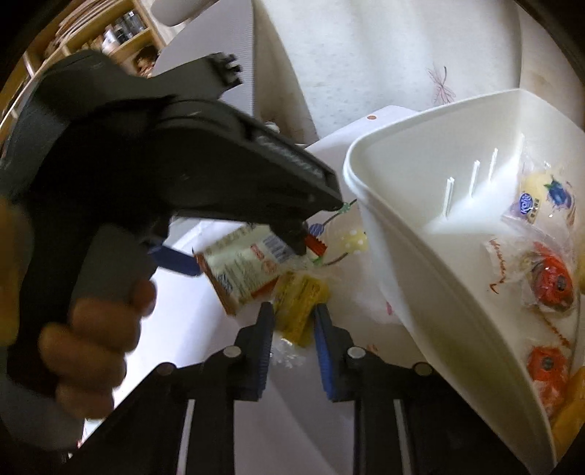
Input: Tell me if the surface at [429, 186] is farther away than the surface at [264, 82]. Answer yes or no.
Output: no
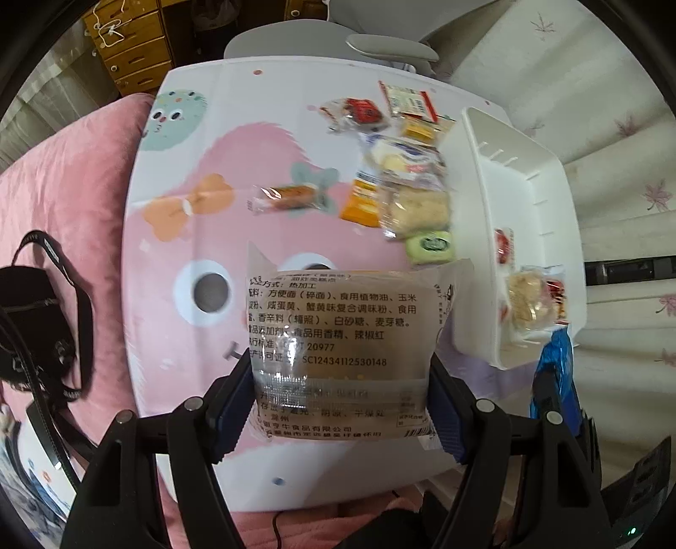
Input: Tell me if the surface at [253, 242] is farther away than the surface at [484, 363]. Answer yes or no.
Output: no
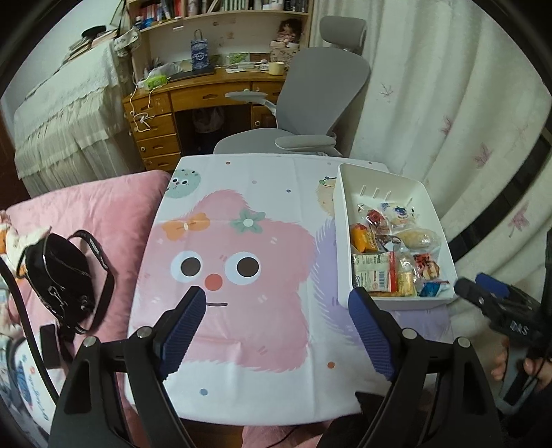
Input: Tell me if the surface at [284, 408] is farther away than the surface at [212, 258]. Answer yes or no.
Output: no
